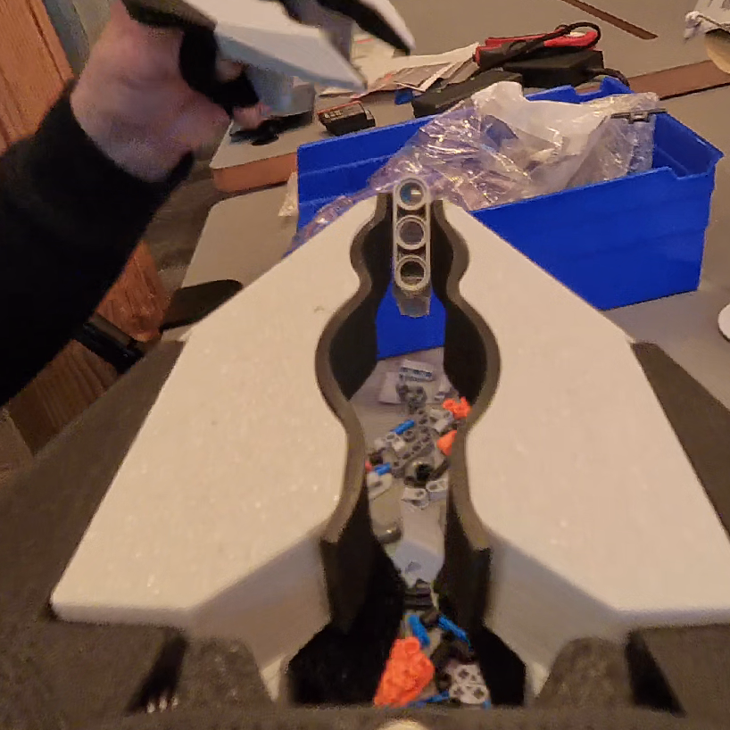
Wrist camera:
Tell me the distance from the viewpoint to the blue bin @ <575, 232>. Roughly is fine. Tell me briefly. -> The blue bin @ <575, 232> sits 0.44 m from the camera.
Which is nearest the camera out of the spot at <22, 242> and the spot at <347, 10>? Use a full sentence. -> The nearer to the camera, of the spot at <22, 242> and the spot at <347, 10>, is the spot at <347, 10>.
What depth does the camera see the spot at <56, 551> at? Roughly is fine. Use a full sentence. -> The picture puts the spot at <56, 551> at a depth of 0.07 m.
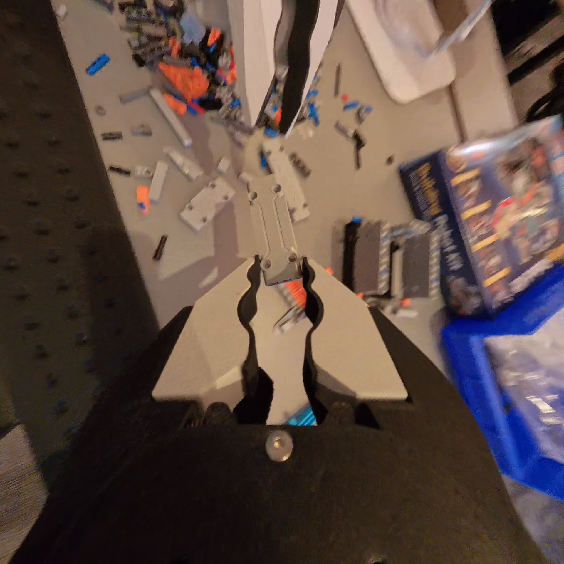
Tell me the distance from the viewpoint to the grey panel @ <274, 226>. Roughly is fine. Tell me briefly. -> The grey panel @ <274, 226> sits 0.15 m from the camera.
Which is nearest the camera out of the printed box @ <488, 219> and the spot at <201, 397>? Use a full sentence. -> The nearer to the camera, of the printed box @ <488, 219> and the spot at <201, 397>, is the spot at <201, 397>.
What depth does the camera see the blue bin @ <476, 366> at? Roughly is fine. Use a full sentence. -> The picture puts the blue bin @ <476, 366> at a depth of 0.29 m.
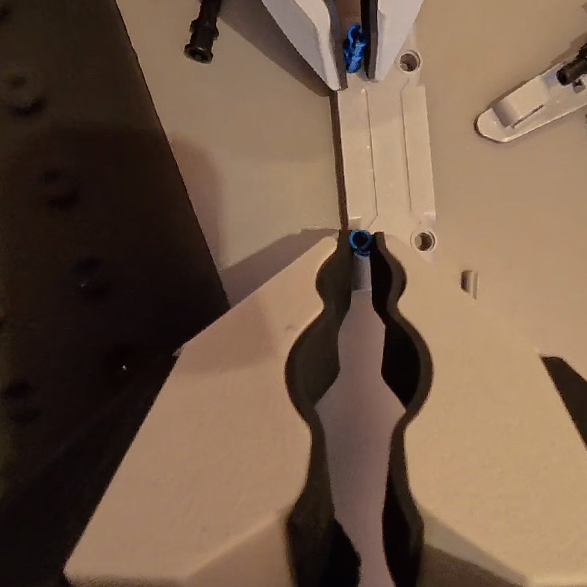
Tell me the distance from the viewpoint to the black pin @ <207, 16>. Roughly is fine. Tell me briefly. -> The black pin @ <207, 16> sits 0.16 m from the camera.
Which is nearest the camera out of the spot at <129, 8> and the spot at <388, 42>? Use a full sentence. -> The nearer to the camera, of the spot at <129, 8> and the spot at <388, 42>, is the spot at <388, 42>.
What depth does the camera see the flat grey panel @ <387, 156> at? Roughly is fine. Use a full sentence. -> The picture puts the flat grey panel @ <387, 156> at a depth of 0.16 m.
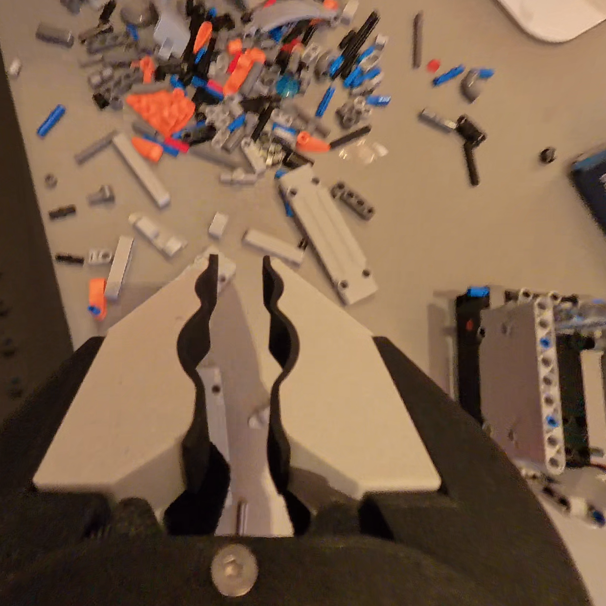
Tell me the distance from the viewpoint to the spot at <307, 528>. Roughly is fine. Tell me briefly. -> The spot at <307, 528> sits 0.22 m from the camera.
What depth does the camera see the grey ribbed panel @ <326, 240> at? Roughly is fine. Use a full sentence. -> The picture puts the grey ribbed panel @ <326, 240> at a depth of 0.24 m.
